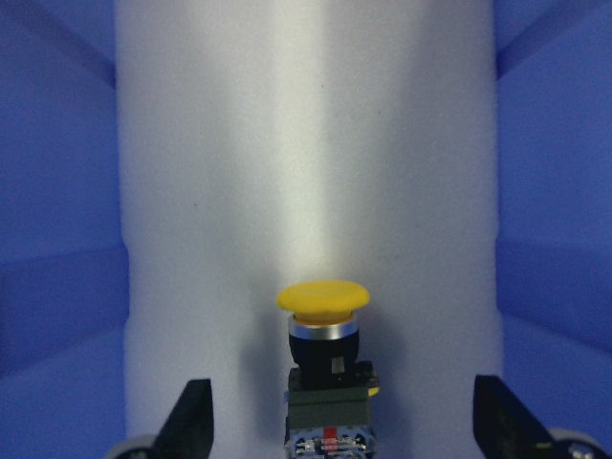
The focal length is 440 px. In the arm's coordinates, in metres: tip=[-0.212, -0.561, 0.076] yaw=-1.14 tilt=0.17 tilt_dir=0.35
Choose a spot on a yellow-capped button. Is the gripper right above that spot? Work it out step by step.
Yellow-capped button: at (325, 360)
Going straight down, the gripper lands at: (337, 378)
Error right in the picture ≈ -0.005 m
Error up in the picture ≈ 0.008 m
Picture right, in the arm's axes = (cos(yaw), sin(yaw)) = (cos(-1.14), sin(-1.14)) = (0.418, -0.909)
Picture up, in the arm's axes = (-sin(yaw), cos(yaw)) = (0.909, 0.418)
Move = error right × picture right + error up × picture up = -0.005 × (0.418, -0.909) + 0.008 × (0.909, 0.418) = (0.005, 0.008) m
Goal = tip + move = (-0.212, -0.561) + (0.005, 0.008) = (-0.207, -0.553) m
Length of the move = √(0.005² + 0.008²) = 0.009 m
Lined up (within 0.02 m)? 0.009 < 0.02, so yes
